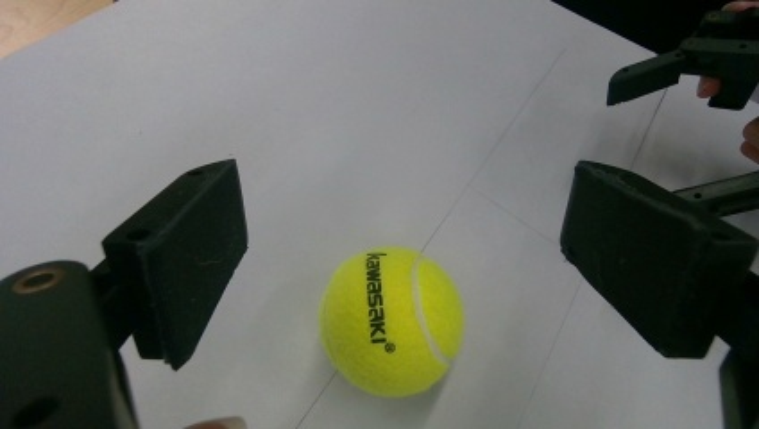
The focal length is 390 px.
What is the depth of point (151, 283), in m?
0.066
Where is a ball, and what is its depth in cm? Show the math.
Location: (391, 322)
Edges: (391, 247), (391, 395)
Span in the image = 395 - 247 = 148 px
Real span ≈ 6.2 cm
Distance from the camera = focal length × real span / span in the image = 390 × 6.2 / 148 = 16.3 cm
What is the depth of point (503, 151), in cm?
28.5
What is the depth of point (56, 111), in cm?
24.3
